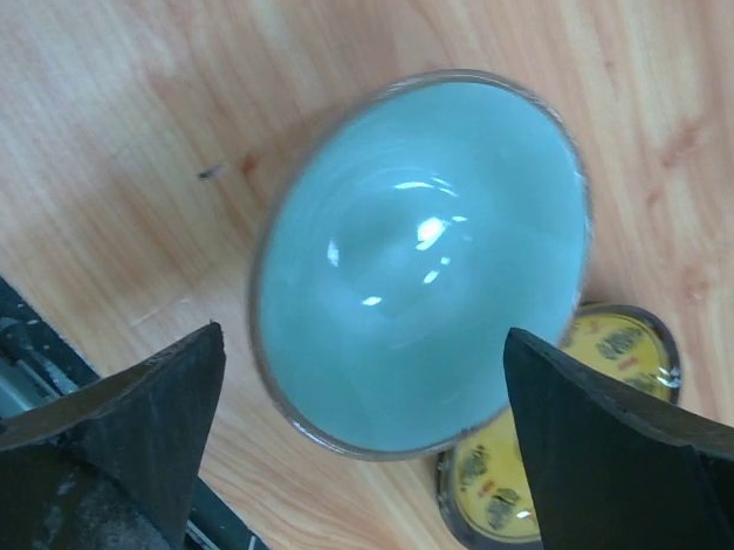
The depth of the surface at 378,489 is 247 millimeters.
Along the camera's viewing axis, the surface at 53,515 is 68 millimeters out.
From the viewpoint of this photo, the surface at 491,506 is 264 millimeters away.
The camera's distance to the surface at 299,447 comes out to 223 millimeters.
The camera sees the surface at 50,369 at a depth of 187 millimeters.
From where the picture was taken, the surface at 27,425 is about 77 millimeters away.
From the surface at 433,283 to the surface at 299,447 it is 99 millimeters.
The camera depth at the surface at 433,283 is 184 millimeters.
